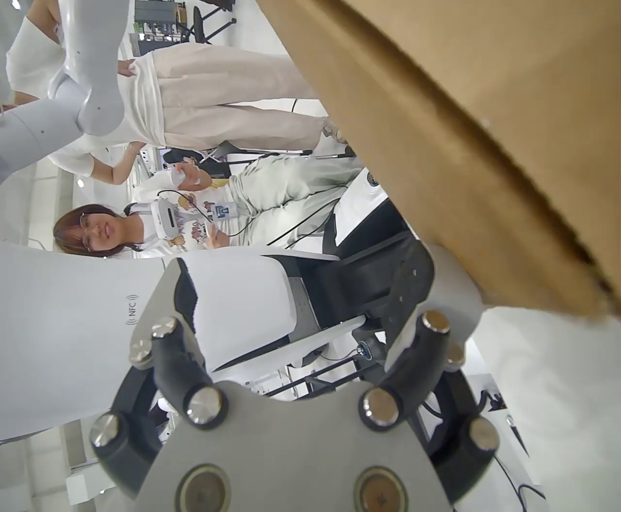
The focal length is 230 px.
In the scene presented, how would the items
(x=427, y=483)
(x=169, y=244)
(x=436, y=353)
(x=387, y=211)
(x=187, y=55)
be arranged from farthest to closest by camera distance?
(x=169, y=244), (x=187, y=55), (x=387, y=211), (x=436, y=353), (x=427, y=483)

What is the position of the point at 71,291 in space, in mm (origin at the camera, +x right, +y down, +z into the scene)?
(-271, 51, 264)

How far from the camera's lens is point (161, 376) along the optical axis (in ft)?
0.215

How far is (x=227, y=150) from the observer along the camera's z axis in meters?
1.015

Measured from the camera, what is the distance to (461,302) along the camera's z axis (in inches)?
2.98

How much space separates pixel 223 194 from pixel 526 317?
108.0 centimetres

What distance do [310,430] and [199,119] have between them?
1.070 meters

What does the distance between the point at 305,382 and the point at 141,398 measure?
1531 mm

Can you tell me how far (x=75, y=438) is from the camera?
3678 millimetres

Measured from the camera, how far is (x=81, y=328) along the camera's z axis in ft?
0.835

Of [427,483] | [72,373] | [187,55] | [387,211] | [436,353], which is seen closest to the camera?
[427,483]

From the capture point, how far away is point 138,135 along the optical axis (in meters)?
0.841

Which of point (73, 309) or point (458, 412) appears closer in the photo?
point (458, 412)

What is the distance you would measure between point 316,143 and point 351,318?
2.853ft

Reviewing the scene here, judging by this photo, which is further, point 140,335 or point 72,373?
point 72,373

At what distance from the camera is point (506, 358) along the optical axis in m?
0.183

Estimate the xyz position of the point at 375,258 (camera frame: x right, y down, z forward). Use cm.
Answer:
(20.2, 2.7, 63.0)

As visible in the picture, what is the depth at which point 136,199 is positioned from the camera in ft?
3.305

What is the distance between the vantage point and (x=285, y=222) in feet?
2.749

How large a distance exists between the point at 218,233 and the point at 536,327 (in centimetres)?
105.4

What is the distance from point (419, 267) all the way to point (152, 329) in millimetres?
102

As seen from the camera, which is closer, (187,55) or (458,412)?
(458,412)

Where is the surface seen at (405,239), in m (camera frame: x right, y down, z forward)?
(0.264, -0.022, 0.576)
